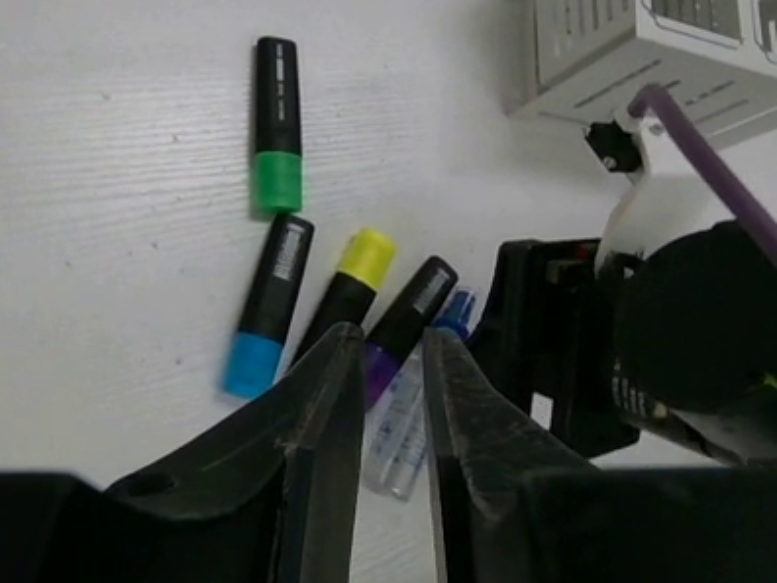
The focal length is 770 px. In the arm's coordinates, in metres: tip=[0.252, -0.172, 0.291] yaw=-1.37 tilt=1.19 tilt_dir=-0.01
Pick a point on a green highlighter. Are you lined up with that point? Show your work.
Green highlighter: pixel (279, 118)
Going straight down, the gripper lands at: (161, 408)
Offset right in the picture ≈ 0.050 m
Offset up in the picture ≈ 0.161 m
Picture right, in the arm's axes = (cos(yaw), sin(yaw)) = (cos(-1.37), sin(-1.37)) = (0.199, -0.980)
Picture up, in the arm's axes = (-sin(yaw), cos(yaw)) = (0.980, 0.199)
Move = offset right · picture right + offset up · picture up = 0.050 · (0.199, -0.980) + 0.161 · (0.980, 0.199) = (0.168, -0.017) m
Goal = tip + move = (0.252, -0.172) + (0.168, -0.017) = (0.420, -0.189) m
Distance to move = √(0.168² + (-0.017)²) = 0.169 m
Lined up (within 0.02 m)? 0.169 ≥ 0.02, so no
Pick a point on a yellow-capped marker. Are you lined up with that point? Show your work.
Yellow-capped marker: pixel (358, 279)
Going straight down, the gripper lands at: (161, 408)
Offset right in the picture ≈ 0.103 m
Offset up in the picture ≈ 0.074 m
Picture right, in the arm's axes = (cos(yaw), sin(yaw)) = (cos(-1.37), sin(-1.37)) = (0.199, -0.980)
Picture up, in the arm's axes = (-sin(yaw), cos(yaw)) = (0.980, 0.199)
Move = offset right · picture right + offset up · picture up = 0.103 · (0.199, -0.980) + 0.074 · (0.980, 0.199) = (0.093, -0.086) m
Goal = tip + move = (0.252, -0.172) + (0.093, -0.086) = (0.345, -0.258) m
Distance to move = √(0.093² + (-0.086)²) = 0.127 m
Lined up (within 0.02 m)? 0.127 ≥ 0.02, so no
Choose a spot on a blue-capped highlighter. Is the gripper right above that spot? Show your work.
Blue-capped highlighter: pixel (261, 334)
Going straight down, the gripper lands at: (161, 408)
Offset right in the picture ≈ 0.048 m
Offset up in the picture ≈ 0.038 m
Picture right, in the arm's axes = (cos(yaw), sin(yaw)) = (cos(-1.37), sin(-1.37)) = (0.199, -0.980)
Picture up, in the arm's axes = (-sin(yaw), cos(yaw)) = (0.980, 0.199)
Move = offset right · picture right + offset up · picture up = 0.048 · (0.199, -0.980) + 0.038 · (0.980, 0.199) = (0.047, -0.039) m
Goal = tip + move = (0.252, -0.172) + (0.047, -0.039) = (0.299, -0.211) m
Distance to move = √(0.047² + (-0.039)²) = 0.061 m
Lined up (within 0.02 m)? 0.061 ≥ 0.02, so no
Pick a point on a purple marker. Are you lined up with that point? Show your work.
Purple marker: pixel (397, 334)
Going straight down, the gripper lands at: (161, 408)
Offset right in the picture ≈ 0.128 m
Offset up in the picture ≈ 0.043 m
Picture right, in the arm's axes = (cos(yaw), sin(yaw)) = (cos(-1.37), sin(-1.37)) = (0.199, -0.980)
Picture up, in the arm's axes = (-sin(yaw), cos(yaw)) = (0.980, 0.199)
Move = offset right · picture right + offset up · picture up = 0.128 · (0.199, -0.980) + 0.043 · (0.980, 0.199) = (0.068, -0.117) m
Goal = tip + move = (0.252, -0.172) + (0.068, -0.117) = (0.320, -0.289) m
Distance to move = √(0.068² + (-0.117)²) = 0.135 m
Lined up (within 0.02 m)? 0.135 ≥ 0.02, so no
